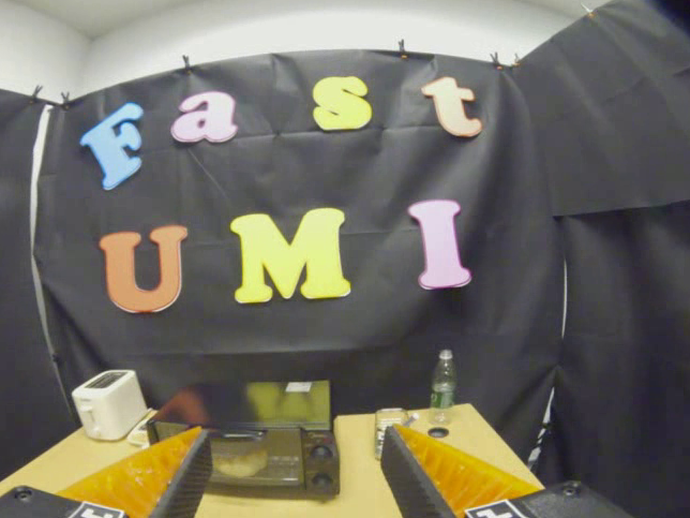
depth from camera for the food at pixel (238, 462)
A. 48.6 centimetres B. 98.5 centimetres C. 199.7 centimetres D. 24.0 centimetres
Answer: A
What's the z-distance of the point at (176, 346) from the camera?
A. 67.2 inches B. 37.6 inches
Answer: B
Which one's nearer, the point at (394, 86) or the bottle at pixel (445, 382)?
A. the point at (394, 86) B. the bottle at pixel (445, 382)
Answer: B
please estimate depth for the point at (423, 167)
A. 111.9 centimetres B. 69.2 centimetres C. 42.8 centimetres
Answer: A
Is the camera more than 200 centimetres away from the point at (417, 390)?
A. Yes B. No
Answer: B
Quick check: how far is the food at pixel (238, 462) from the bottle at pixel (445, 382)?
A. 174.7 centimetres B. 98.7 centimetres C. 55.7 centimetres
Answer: C
